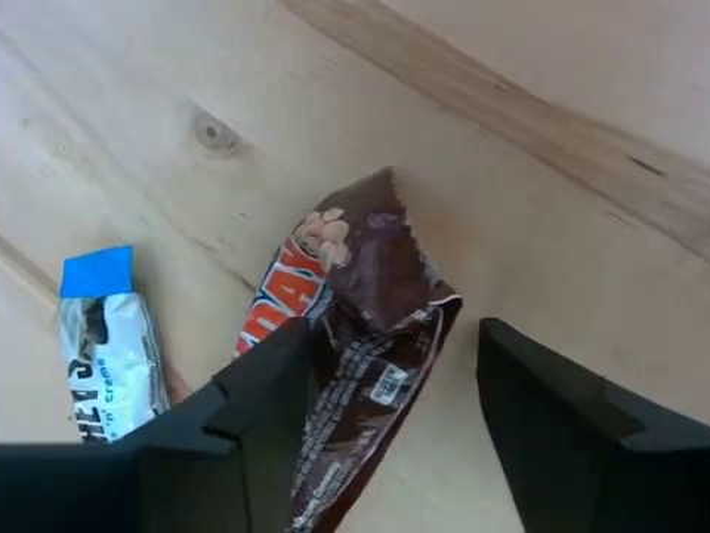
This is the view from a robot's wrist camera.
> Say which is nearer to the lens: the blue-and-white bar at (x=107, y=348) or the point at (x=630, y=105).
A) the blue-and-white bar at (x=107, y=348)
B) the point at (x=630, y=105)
B
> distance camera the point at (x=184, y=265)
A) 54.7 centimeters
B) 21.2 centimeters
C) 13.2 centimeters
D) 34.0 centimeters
C
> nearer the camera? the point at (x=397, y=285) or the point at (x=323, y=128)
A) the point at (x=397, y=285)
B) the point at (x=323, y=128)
A
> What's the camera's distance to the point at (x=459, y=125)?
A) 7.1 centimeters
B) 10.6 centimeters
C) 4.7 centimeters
B
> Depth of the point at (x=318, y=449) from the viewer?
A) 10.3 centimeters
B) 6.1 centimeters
A
